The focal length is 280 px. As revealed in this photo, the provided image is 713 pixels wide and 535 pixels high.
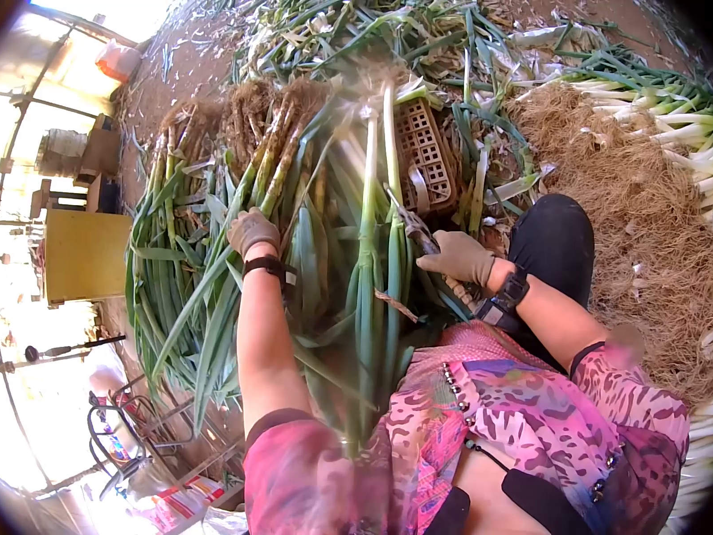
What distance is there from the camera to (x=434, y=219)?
0.792 m

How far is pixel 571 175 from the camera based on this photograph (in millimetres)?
600

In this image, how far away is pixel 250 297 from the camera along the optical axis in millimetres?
368

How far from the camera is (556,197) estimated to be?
1.175ft

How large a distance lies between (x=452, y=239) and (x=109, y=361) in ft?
10.390

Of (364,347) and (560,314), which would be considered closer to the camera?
(560,314)

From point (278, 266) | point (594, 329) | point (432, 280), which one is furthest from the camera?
point (432, 280)

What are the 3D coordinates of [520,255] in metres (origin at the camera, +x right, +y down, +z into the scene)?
(0.284, -0.020, 0.415)

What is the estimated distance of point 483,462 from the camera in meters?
0.180

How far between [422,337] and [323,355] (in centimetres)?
24.3

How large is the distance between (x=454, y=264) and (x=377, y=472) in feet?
0.983

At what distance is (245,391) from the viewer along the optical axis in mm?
283

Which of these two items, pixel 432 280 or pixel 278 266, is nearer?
pixel 278 266

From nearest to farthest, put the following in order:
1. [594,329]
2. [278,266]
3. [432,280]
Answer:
[594,329], [278,266], [432,280]

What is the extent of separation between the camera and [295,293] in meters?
0.469

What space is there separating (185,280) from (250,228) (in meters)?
0.379

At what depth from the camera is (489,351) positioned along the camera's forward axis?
1.377 feet

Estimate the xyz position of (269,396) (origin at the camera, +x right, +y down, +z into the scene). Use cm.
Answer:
(-9.7, 14.5, 27.2)

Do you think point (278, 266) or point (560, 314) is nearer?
point (560, 314)

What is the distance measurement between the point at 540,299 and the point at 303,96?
0.734 m

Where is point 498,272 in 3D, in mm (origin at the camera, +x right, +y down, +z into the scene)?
(201, 6, 352)

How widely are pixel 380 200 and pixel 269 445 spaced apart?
51.5cm

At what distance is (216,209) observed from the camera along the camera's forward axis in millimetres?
638
